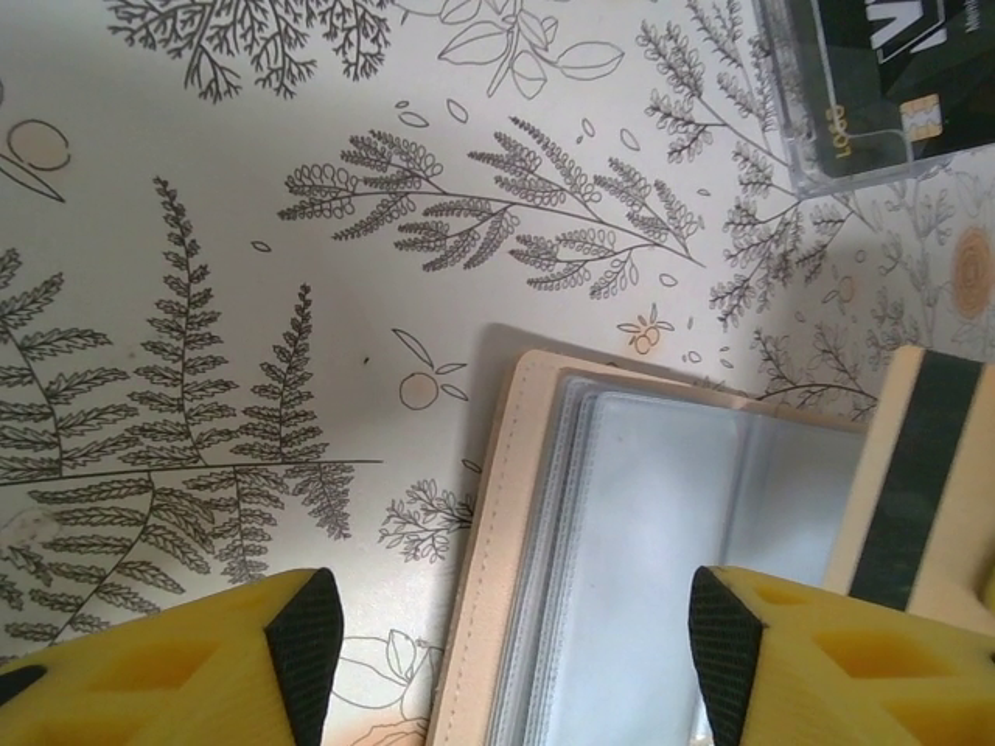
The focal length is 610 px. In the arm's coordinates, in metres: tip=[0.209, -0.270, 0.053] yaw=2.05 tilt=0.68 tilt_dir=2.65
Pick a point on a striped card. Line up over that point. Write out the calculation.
Striped card: pixel (918, 467)
Going straight down, the gripper lands at: (408, 526)
Error right in the image ≈ 0.106 m
Error up in the image ≈ 0.007 m
Image right, in the arm's axes = (cos(yaw), sin(yaw)) = (cos(2.05), sin(2.05)) = (-0.461, 0.887)
Image up, in the arm's axes = (-sin(yaw), cos(yaw)) = (-0.887, -0.461)
Move = error right × image right + error up × image up = 0.106 × (-0.461, 0.887) + 0.007 × (-0.887, -0.461) = (-0.055, 0.091) m
Goal = tip + move = (0.209, -0.270) + (-0.055, 0.091) = (0.154, -0.179) m
Length of the move = √((-0.055)² + 0.091²) = 0.106 m
Lined up before the move (within 0.02 m)? 0.106 ≥ 0.02, so no
